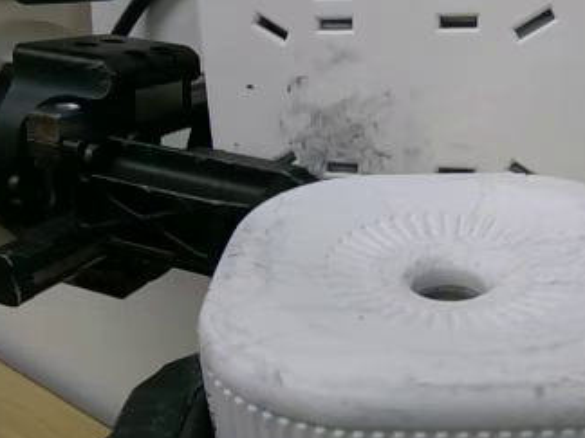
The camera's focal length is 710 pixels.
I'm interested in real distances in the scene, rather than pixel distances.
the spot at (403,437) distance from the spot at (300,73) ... 10.4 cm
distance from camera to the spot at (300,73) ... 15.2 cm
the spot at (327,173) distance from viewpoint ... 15.5 cm
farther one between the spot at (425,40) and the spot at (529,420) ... the spot at (425,40)
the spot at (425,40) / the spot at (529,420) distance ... 9.5 cm
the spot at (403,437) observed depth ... 6.1 cm
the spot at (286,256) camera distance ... 8.6 cm
